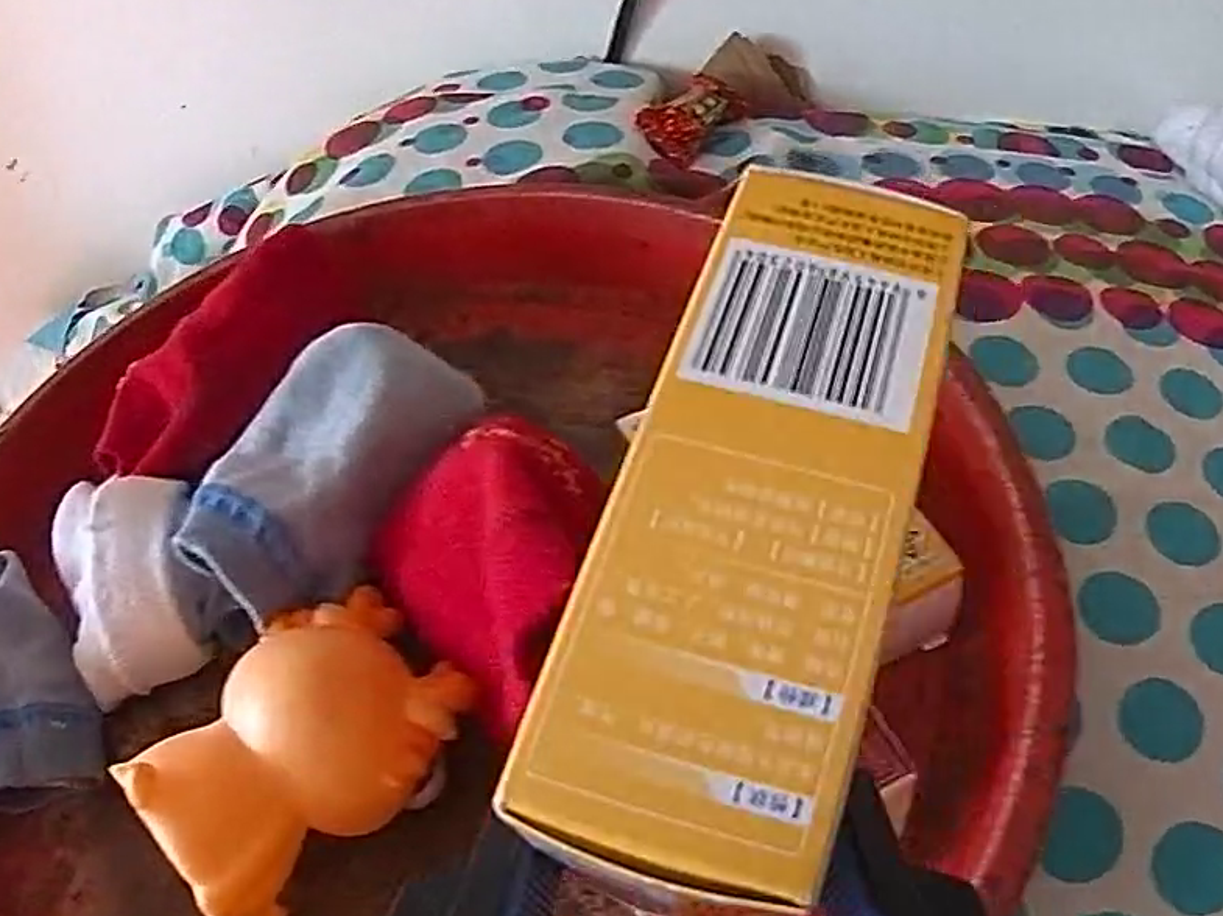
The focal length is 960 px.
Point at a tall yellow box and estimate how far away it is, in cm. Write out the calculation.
Location: (695, 722)
Opposite edges: (611, 496), (890, 594)
Apparent span = sqrt((890 - 611)**2 + (594 - 496)**2) = 296 px
Real span ~ 2.7 cm
Distance from the camera = focal length * real span / apparent span = 960 * 2.7 / 296 = 8.8 cm
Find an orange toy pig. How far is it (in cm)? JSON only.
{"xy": [331, 736], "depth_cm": 18.6}
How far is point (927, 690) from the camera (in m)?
0.229
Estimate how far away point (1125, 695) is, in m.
0.225
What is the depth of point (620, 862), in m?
0.079
